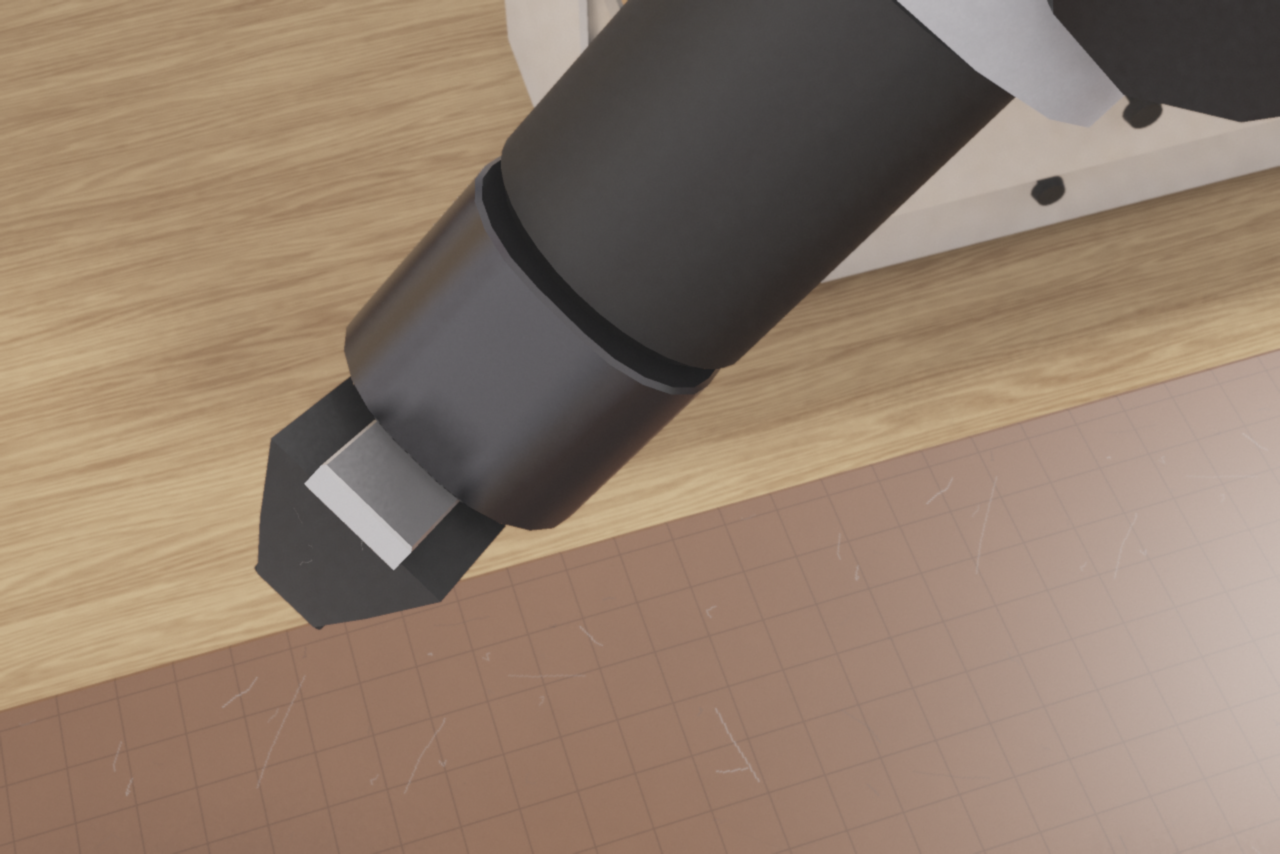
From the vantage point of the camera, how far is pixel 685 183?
0.883 feet

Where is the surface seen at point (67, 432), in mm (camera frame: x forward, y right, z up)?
(1358, -450, -4)

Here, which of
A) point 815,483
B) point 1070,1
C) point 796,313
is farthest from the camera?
point 796,313

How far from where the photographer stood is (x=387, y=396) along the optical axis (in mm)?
297

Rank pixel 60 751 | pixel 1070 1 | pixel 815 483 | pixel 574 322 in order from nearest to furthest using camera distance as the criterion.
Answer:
pixel 1070 1 → pixel 574 322 → pixel 60 751 → pixel 815 483

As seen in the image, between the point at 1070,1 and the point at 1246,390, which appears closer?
the point at 1070,1

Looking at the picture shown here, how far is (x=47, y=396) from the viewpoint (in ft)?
4.515

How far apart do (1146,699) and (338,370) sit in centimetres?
97.9

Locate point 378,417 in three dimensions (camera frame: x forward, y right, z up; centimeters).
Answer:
(29.9, -4.5, 0.2)

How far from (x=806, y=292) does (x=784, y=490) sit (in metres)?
0.248

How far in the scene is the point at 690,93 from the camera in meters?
0.265

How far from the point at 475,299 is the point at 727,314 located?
0.136 feet

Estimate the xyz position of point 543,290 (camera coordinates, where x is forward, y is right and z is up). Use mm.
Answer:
(281, -16, 22)

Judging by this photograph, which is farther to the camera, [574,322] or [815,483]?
[815,483]

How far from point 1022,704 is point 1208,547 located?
8.1 cm

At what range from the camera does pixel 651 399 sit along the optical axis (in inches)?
11.38

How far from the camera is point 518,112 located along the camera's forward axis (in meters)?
1.537

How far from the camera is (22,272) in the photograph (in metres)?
1.442

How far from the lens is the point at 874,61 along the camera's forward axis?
255 mm

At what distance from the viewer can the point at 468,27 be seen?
159.3 cm

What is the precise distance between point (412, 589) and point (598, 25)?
3.220 feet

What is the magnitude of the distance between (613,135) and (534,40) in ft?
3.954
